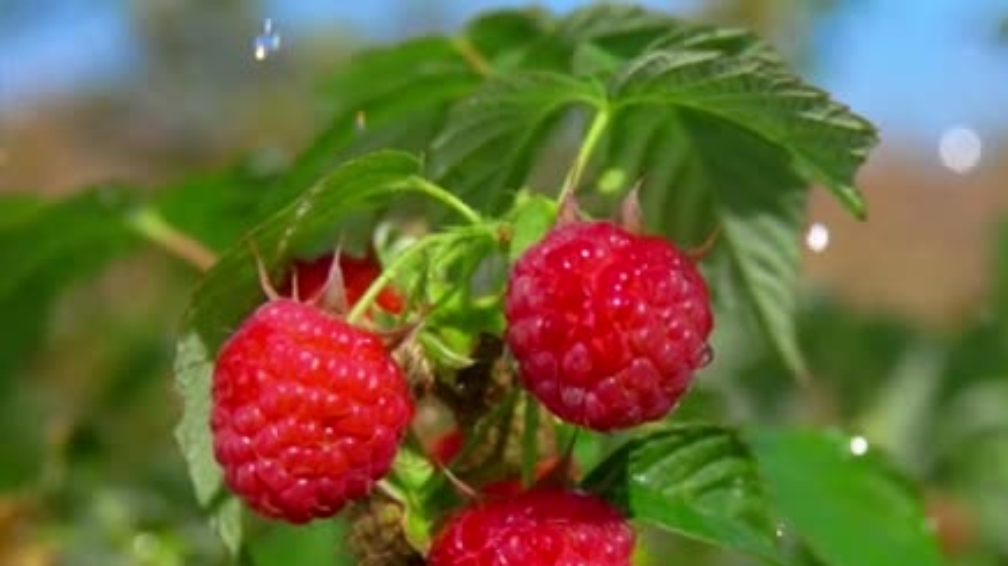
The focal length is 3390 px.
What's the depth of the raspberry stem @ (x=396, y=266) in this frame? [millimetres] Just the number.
323

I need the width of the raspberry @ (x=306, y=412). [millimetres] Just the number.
20

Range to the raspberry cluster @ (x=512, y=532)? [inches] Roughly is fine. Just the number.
13

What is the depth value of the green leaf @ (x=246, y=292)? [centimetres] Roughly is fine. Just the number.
34

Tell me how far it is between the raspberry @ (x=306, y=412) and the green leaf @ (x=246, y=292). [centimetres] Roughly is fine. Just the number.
3

